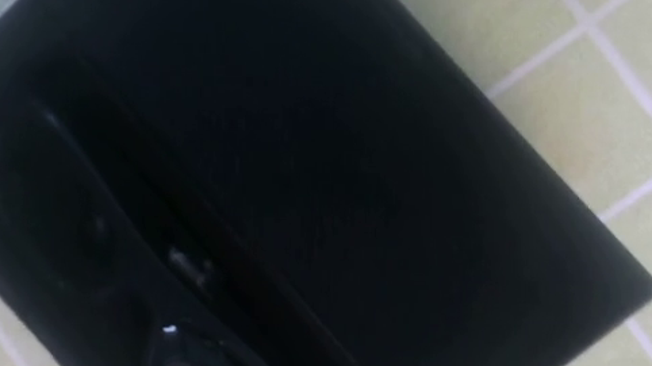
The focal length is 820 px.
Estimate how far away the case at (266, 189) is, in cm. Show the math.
Real size ≈ 13.0 cm
Edges: (59, 362), (439, 47)
Apparent size = √((439 − 59)² + (362 − 47)²) = 494 px
Depth = focal length × real size ÷ apparent size = 820 × 13.0 ÷ 494 = 21.6 cm
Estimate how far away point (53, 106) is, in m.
0.221
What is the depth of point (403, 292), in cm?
19.6
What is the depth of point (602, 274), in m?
0.188
